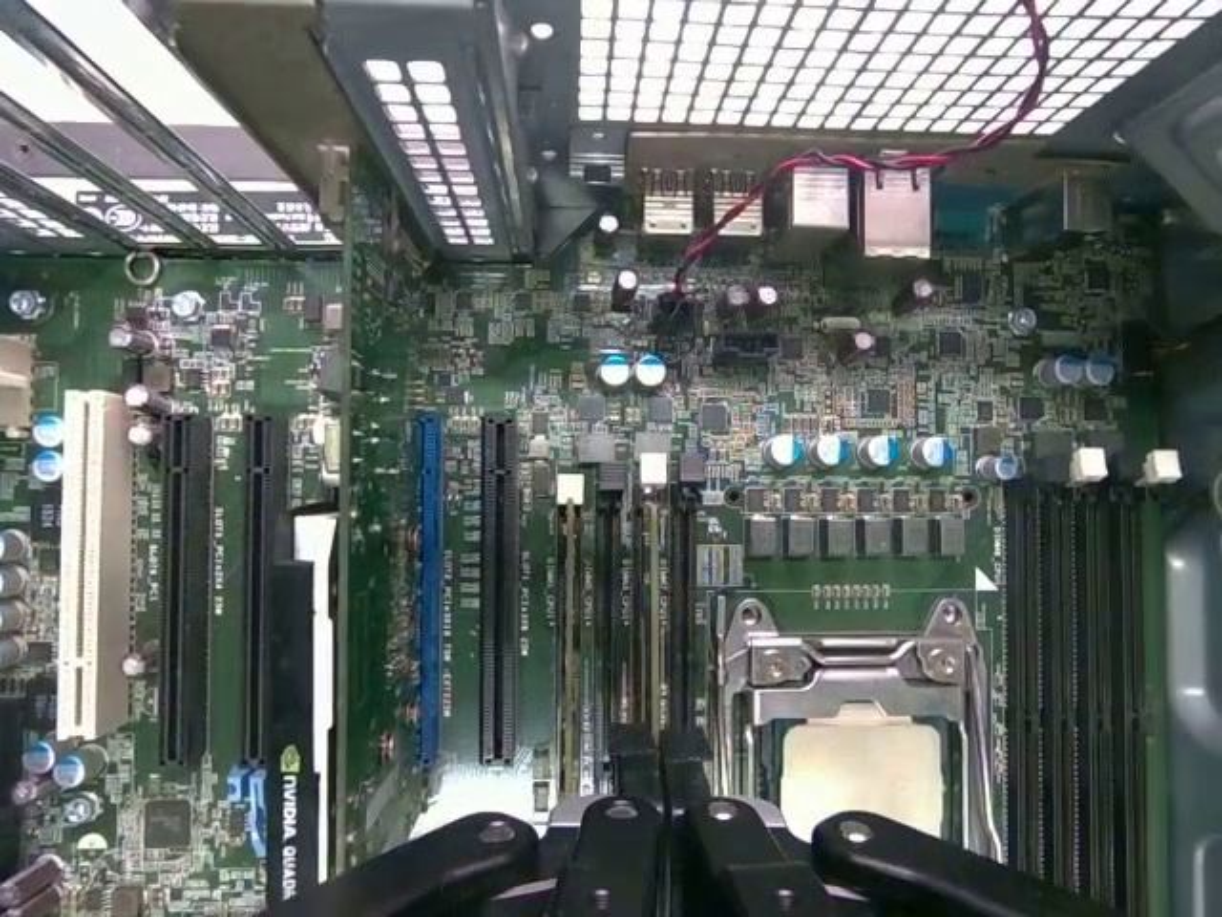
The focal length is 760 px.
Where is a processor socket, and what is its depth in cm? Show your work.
Position in the image: (858, 765)
Edge pixels: (716, 728), (990, 728)
Apparent size = 990 - 716 = 274 px
True size ~ 7.4 cm
Depth = focal length * true size / apparent size = 760 * 7.4 / 274 = 20.5 cm
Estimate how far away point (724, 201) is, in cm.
19.3
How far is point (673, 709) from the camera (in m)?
0.201
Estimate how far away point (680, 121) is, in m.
0.171
